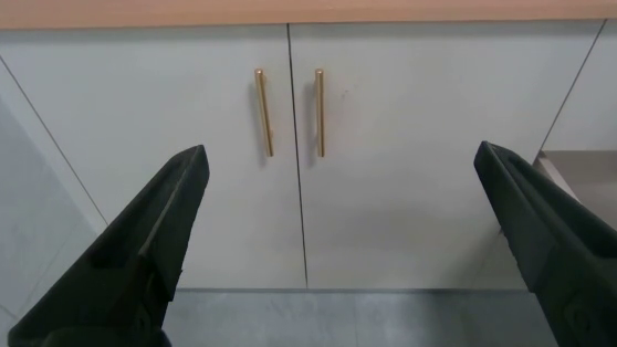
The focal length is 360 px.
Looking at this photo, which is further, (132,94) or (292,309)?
(292,309)

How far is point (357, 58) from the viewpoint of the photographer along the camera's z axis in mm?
496

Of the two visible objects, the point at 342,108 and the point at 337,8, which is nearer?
the point at 337,8

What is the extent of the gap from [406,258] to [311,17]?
23.23 inches

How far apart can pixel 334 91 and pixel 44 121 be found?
466 millimetres

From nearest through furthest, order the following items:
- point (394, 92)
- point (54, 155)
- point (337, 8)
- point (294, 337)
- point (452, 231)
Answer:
point (337, 8), point (394, 92), point (54, 155), point (452, 231), point (294, 337)

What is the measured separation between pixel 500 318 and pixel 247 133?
858 mm

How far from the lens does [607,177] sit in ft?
2.629

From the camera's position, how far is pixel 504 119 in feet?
1.839

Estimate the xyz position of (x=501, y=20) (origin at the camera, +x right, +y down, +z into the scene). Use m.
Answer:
(0.246, -0.196, 0.453)

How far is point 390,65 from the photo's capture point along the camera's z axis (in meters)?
0.502

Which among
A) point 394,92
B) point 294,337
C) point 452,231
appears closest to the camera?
point 394,92

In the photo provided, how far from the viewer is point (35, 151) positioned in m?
0.626

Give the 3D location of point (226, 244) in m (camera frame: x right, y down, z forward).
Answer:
(-0.182, 0.158, 0.804)

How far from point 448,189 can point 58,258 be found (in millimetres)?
747

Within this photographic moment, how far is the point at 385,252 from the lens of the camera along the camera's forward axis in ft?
2.678

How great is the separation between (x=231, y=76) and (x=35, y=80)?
291 millimetres

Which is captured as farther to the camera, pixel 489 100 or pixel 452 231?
pixel 452 231

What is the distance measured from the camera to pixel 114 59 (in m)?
0.506

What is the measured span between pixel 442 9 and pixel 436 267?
2.017ft

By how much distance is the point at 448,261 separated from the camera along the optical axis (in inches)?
32.96

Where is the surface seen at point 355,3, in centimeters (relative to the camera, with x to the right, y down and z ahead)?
(6.0, -21.5, 45.7)

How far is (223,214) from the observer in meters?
0.735
